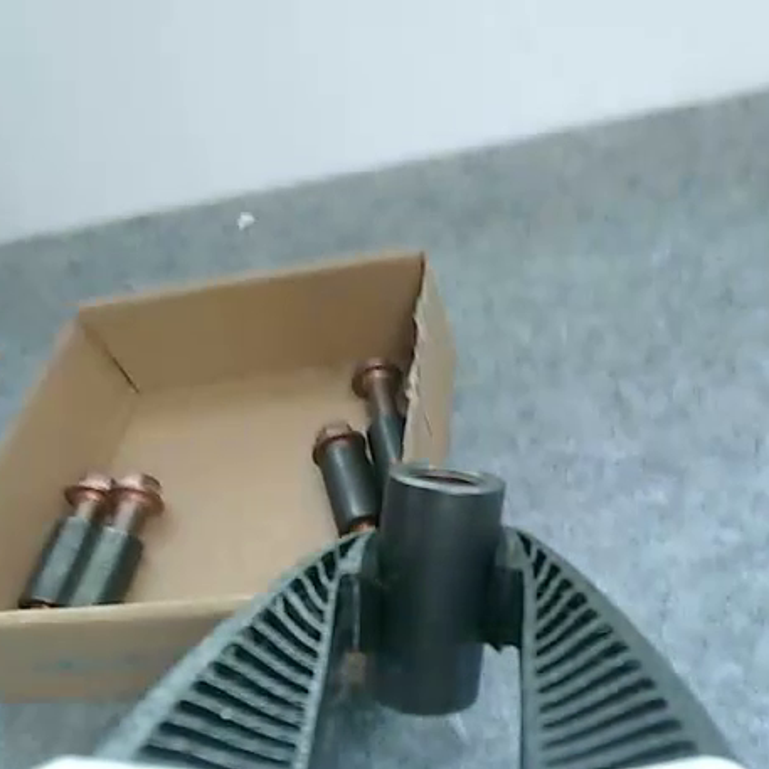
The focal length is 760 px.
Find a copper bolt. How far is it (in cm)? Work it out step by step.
Pixel: (137, 492)
Opposite edges: (135, 534), (140, 472)
Size in the image = √((140 − 135)² + (534 − 472)²) = 62 px
True size ≈ 2.4 cm
Distance = focal length × true size ÷ size in the image = 760 × 2.4 ÷ 62 = 29.4 cm
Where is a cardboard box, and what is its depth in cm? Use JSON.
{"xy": [207, 386], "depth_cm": 35.1}
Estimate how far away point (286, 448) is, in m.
0.313
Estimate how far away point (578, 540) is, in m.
0.256
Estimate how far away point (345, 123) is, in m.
0.442
